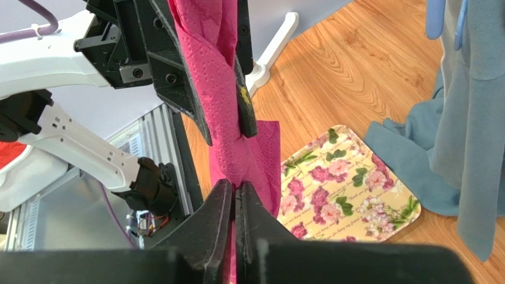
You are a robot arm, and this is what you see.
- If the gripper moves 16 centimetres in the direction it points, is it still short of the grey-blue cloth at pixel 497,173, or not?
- nope
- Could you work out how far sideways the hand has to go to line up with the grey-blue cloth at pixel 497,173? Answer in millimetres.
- 209 millimetres to the right
